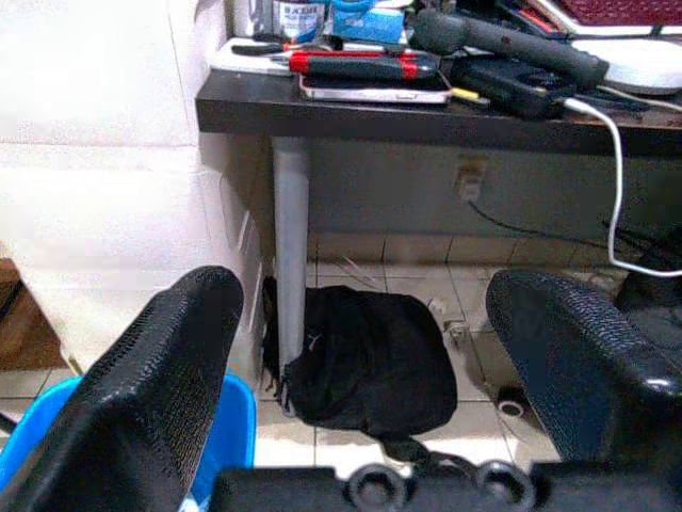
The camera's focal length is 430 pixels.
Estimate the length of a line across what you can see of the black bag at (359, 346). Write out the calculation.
Actual size ≈ 31.0 cm
Edges: (348, 429), (368, 292)
Size in pixels = sqrt((368 - 348)^2 + (429 - 292)^2) = 138 px
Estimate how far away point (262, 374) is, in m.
0.870
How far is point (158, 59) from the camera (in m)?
0.388
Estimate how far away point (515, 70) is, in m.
0.423
